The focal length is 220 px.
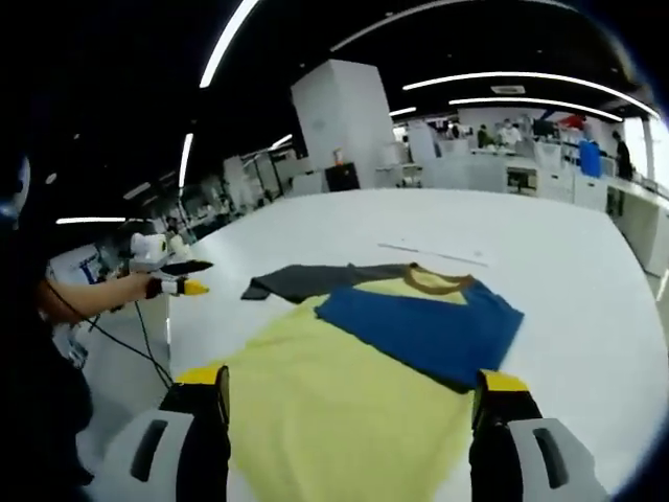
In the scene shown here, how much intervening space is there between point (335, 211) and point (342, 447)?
3.087 feet

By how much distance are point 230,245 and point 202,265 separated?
0.657 metres

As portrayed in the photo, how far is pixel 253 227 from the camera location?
120.1cm

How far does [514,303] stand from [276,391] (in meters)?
0.367

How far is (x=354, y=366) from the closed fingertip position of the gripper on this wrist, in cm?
15.2

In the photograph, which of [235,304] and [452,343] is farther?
[235,304]

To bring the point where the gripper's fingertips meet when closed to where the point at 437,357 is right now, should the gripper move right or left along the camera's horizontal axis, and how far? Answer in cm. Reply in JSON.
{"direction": "right", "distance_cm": 9.7}

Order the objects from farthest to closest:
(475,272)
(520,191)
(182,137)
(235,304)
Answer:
(182,137) → (520,191) → (235,304) → (475,272)

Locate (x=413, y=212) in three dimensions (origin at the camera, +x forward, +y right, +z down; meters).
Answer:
(0.735, 0.233, -0.197)

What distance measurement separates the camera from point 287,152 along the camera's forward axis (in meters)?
4.628

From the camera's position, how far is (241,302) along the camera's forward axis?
476 mm

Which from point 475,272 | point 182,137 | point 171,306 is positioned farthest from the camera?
point 182,137

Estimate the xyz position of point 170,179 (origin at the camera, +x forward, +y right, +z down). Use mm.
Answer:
(3730, -4187, -2146)

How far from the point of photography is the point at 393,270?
43.2 centimetres

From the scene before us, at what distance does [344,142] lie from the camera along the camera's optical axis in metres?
2.593

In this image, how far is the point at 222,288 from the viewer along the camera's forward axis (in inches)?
22.75

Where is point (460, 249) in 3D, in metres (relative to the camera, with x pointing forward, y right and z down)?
(0.448, 0.253, -0.044)

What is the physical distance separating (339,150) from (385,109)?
1.141 m

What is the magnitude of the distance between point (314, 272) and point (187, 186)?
544.8 cm

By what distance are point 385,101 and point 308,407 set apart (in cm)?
379.9

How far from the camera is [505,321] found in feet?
0.792

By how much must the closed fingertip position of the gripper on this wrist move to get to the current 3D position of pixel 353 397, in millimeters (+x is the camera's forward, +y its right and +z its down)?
(96, -3, 92)

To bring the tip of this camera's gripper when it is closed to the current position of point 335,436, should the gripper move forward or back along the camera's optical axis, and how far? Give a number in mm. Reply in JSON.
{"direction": "forward", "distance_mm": 56}

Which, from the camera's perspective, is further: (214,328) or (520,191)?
(520,191)

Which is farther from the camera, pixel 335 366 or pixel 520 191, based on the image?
pixel 520 191

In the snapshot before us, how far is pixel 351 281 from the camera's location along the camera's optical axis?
17.00 inches

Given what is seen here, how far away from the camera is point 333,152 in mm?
2673
